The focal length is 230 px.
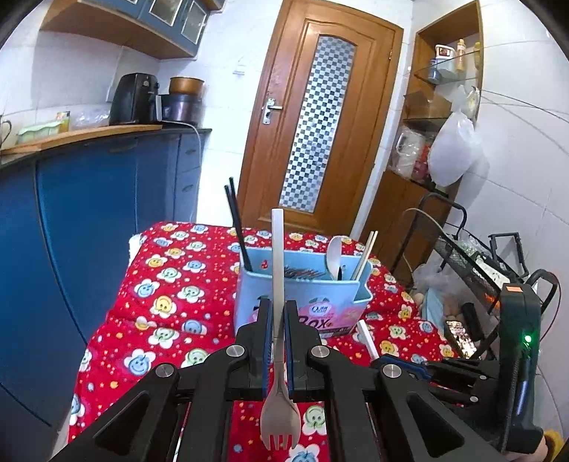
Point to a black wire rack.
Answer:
[467,260]

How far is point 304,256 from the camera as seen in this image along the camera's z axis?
0.314 metres

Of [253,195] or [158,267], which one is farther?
[253,195]

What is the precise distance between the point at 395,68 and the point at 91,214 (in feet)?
6.110

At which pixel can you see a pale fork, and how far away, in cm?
(277,252), 12.6 cm

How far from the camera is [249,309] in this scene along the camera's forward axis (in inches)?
10.33

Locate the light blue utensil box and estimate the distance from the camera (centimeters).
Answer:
(304, 295), 26.2 centimeters

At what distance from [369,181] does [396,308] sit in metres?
1.270

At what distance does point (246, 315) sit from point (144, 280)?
186 millimetres

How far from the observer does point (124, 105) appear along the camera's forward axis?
782 mm

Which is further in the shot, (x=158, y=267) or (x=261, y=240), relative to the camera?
(x=261, y=240)

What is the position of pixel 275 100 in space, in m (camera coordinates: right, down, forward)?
(-0.052, -0.843, 1.309)

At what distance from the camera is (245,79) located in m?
1.262

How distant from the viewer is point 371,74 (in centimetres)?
120.5

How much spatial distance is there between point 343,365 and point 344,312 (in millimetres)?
246

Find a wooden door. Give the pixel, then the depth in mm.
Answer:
(315, 115), 1354 mm

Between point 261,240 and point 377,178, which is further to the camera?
point 377,178

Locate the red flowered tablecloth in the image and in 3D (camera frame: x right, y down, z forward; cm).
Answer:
[166, 289], at (-18.3, 8.9, 31.5)

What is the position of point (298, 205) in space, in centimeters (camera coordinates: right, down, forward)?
(9.5, -17.7, 161.5)

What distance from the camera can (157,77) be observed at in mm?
1208

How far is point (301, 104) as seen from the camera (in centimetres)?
131.8

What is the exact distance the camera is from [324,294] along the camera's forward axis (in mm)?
269
